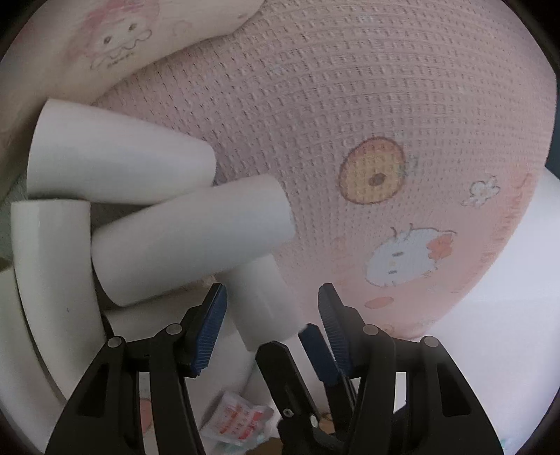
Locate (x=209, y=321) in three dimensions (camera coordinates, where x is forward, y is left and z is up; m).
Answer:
(0.087, 0.029, -0.039)

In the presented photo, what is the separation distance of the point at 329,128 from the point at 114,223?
14.1cm

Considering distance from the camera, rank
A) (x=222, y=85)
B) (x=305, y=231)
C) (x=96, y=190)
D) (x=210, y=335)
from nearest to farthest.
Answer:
(x=96, y=190) < (x=210, y=335) < (x=222, y=85) < (x=305, y=231)

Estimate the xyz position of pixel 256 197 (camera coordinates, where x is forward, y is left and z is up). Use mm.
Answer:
(100, 9, 16)

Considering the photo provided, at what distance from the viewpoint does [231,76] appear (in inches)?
4.24

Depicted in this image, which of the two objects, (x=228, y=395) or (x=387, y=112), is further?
(x=228, y=395)

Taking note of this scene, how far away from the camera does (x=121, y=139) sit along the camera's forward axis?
65 millimetres

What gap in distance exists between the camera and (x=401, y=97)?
0.358ft

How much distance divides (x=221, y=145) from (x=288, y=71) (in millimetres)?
67

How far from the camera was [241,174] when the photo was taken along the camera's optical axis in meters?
0.154

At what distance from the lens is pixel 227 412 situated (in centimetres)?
17.5

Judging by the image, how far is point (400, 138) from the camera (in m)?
0.133

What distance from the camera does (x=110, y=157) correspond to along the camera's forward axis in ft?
0.207

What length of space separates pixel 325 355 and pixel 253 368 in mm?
139

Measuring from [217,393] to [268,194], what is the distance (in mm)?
222

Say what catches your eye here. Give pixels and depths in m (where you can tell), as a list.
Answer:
- red-and-white sachet (238, 420)
- cartoon-print pillow (105, 39)
- pink waffle blanket (333, 105): 0.121 m

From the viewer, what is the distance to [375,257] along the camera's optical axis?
26.8 cm

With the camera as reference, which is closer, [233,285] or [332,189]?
[233,285]
